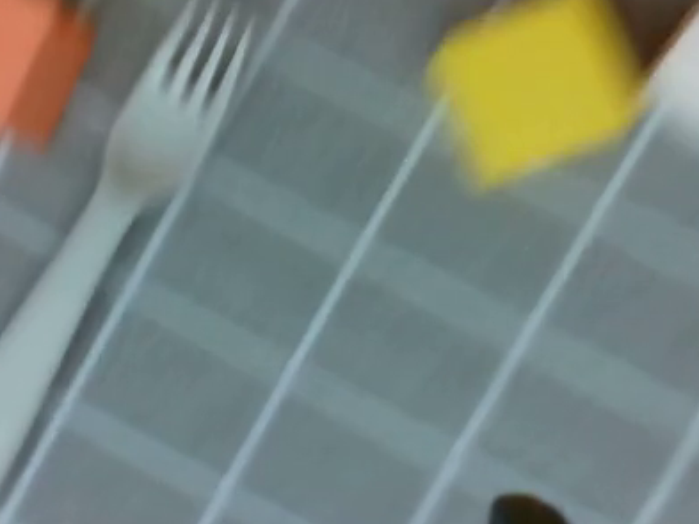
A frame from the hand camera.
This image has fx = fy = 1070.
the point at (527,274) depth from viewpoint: 11.4 in
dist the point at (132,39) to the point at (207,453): 4.5 in
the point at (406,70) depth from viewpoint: 11.5 in
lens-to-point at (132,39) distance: 11.4 in
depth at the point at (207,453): 11.4 in
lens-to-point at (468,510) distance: 11.5 in
